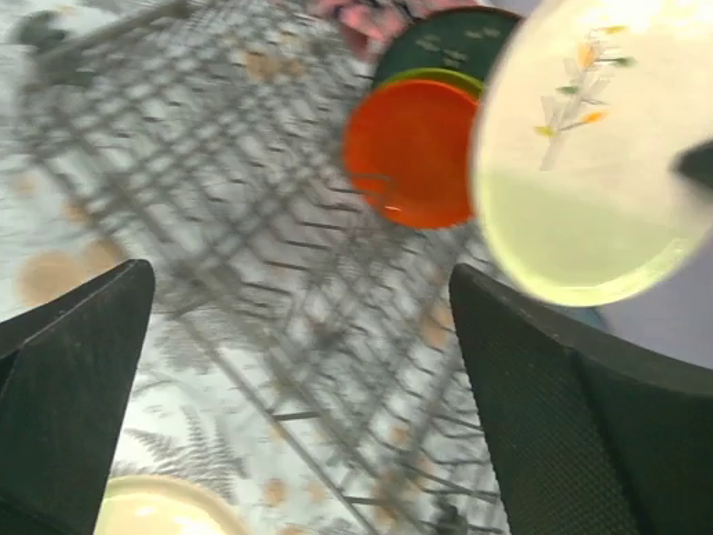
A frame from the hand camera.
Pushing the cream plate at <626, 69> to the orange plate at <406, 141> moves it, in depth from the camera, farther
To line the dark green plate at <465, 39> up with the gripper, the robot's other arm would have to move it in this image to the left.
Along the image's vertical axis, the dark green plate at <465, 39> is displaced from the orange plate at <406, 141> in this direction: up.
To line up with the gripper, the cream plate at <626, 69> should be shifted sideways, as seen in the image, to the left.
